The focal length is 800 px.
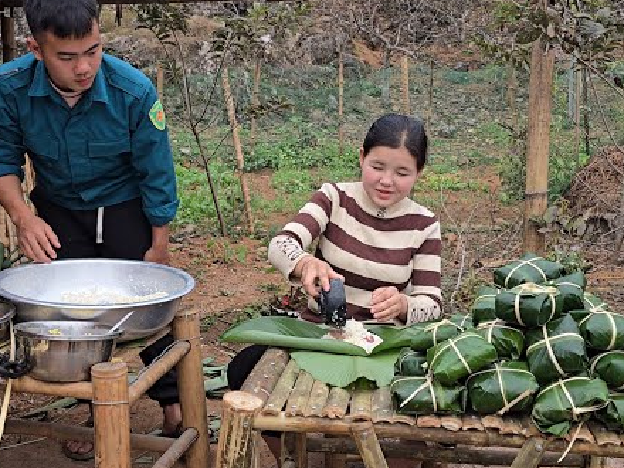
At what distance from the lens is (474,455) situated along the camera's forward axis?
2829mm

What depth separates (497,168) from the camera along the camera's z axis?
10071mm

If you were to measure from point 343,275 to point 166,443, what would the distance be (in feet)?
2.97

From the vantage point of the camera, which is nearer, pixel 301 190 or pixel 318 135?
pixel 301 190

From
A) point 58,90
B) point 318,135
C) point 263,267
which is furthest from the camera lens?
point 318,135

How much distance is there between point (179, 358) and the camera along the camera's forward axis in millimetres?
2786

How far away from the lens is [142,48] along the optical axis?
13.6 metres

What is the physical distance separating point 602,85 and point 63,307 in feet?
33.8

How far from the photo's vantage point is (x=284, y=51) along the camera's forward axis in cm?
1462

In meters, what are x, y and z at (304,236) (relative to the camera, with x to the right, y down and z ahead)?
(-0.03, 0.01, 2.97)

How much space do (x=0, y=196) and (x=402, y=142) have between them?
1.58m

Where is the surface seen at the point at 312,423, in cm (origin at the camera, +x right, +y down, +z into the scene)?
(0, 52, 219)

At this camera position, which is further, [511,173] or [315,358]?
[511,173]

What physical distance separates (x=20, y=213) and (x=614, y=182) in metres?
6.34

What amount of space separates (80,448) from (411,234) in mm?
1854

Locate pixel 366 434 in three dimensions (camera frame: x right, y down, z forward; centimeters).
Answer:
(15, 53, 214)

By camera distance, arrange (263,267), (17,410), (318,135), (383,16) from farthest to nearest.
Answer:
(383,16) → (318,135) → (263,267) → (17,410)

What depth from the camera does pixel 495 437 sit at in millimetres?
2126

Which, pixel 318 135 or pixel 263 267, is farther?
pixel 318 135

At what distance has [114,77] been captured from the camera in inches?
120

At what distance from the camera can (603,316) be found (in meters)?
2.18

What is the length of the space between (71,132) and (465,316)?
5.36ft

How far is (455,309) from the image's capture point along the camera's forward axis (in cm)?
577
